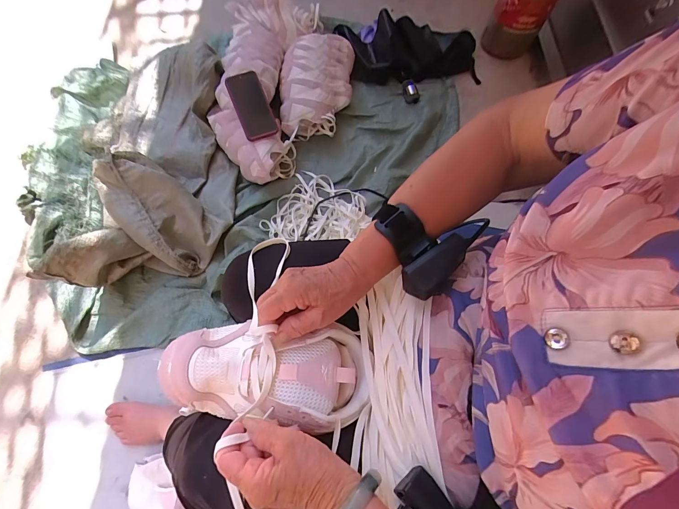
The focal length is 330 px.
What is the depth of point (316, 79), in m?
0.932
